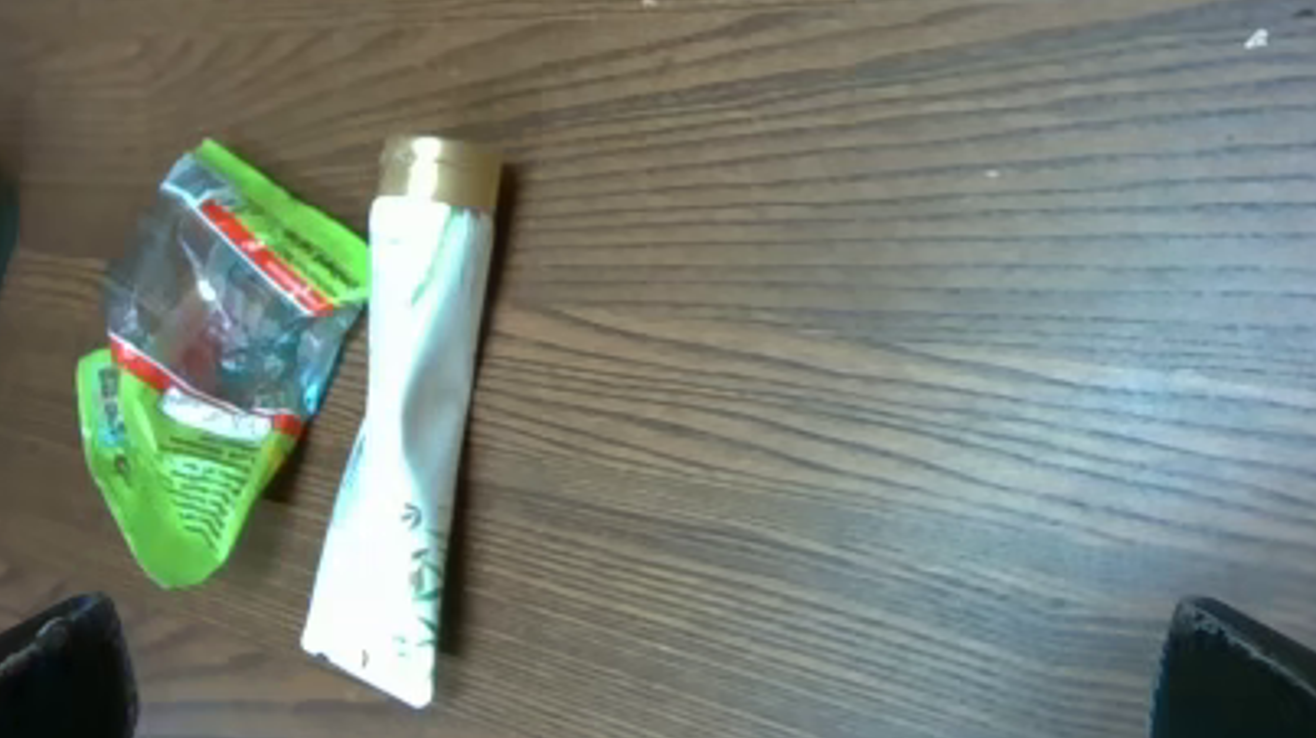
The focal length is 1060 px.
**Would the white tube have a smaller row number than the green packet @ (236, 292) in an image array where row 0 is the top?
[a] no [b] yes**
[a]

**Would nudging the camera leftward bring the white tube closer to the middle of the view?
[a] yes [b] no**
[a]

